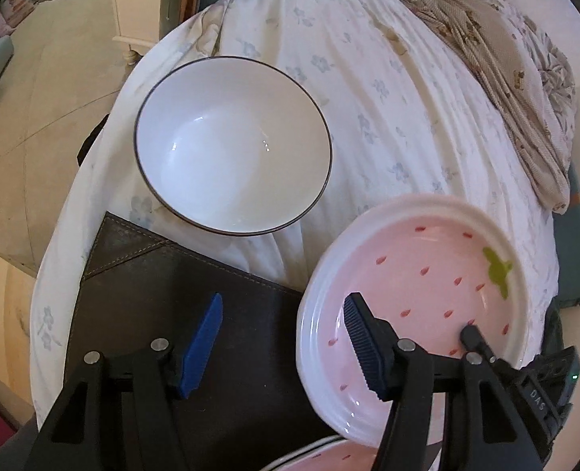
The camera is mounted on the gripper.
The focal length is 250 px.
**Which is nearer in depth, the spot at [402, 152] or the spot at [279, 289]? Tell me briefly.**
The spot at [279, 289], by the look of it.

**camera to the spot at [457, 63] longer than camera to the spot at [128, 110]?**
yes

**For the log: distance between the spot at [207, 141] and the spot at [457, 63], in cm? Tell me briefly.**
The distance is about 73.6 cm.

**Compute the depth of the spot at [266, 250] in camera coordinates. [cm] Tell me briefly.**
About 17.2 cm.

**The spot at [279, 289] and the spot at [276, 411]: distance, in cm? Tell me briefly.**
9.9 cm

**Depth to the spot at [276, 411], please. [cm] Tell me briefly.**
About 15.5 cm.

